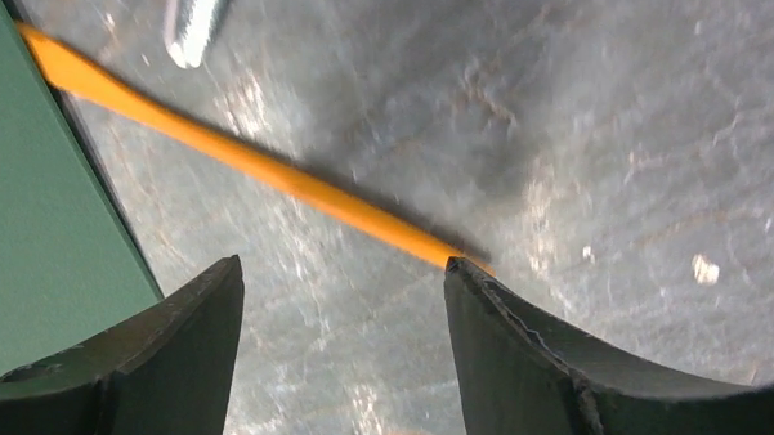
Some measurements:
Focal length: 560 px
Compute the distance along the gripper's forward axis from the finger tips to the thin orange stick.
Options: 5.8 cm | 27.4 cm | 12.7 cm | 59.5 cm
5.8 cm
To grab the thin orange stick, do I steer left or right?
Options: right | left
left
